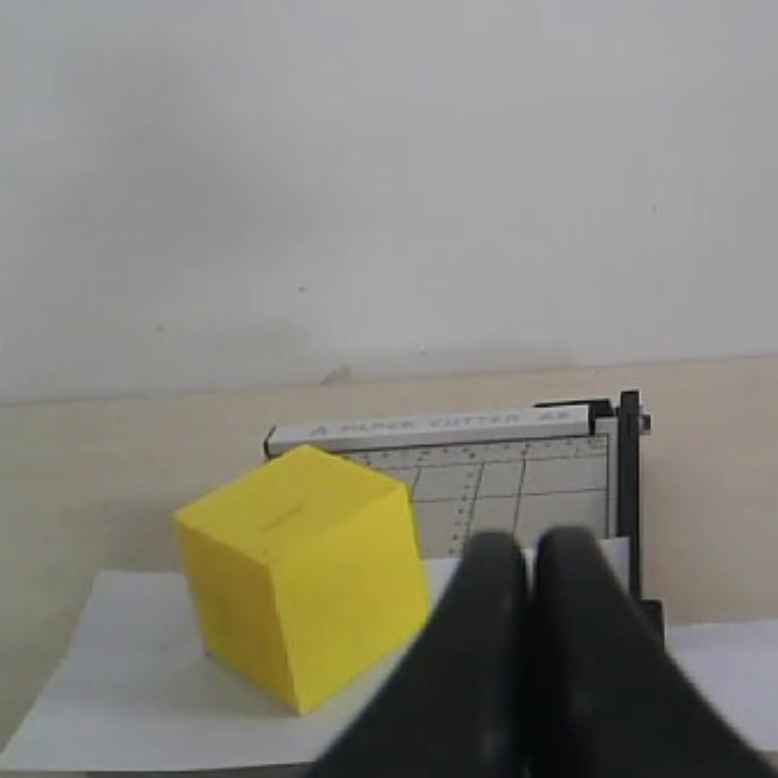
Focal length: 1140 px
(1) Check this for me: is the yellow cube located at (304, 575) narrower than 0.2 m? Answer yes or no.
Solution: yes
(2) If the robot picked up the yellow cube located at (304, 575) and carried it over to the paper located at (135, 700), would it move up or down in the image?
Solution: down
(3) Looking at this image, is the paper located at (135, 700) placed to the right or the left of the yellow cube located at (304, 575)?
Solution: left
